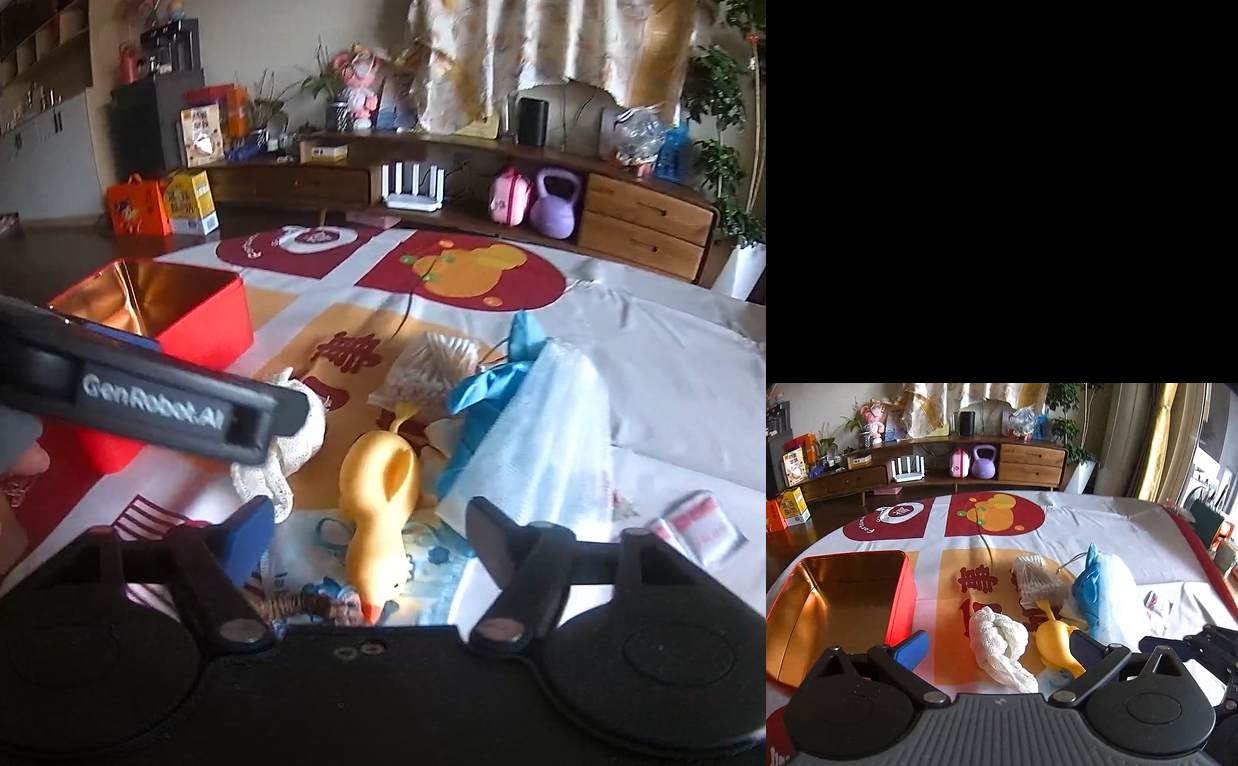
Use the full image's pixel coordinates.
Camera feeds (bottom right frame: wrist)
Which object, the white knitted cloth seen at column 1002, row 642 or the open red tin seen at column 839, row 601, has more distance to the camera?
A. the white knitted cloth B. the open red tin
B

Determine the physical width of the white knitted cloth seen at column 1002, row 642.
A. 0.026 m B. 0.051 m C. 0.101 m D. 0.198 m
B

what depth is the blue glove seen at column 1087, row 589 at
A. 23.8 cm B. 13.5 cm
A

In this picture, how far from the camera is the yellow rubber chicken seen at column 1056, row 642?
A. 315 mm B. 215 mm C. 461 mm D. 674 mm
B

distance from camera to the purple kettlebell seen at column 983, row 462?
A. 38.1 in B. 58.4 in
B

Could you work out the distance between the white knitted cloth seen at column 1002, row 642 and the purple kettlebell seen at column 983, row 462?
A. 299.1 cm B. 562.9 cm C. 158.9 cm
C

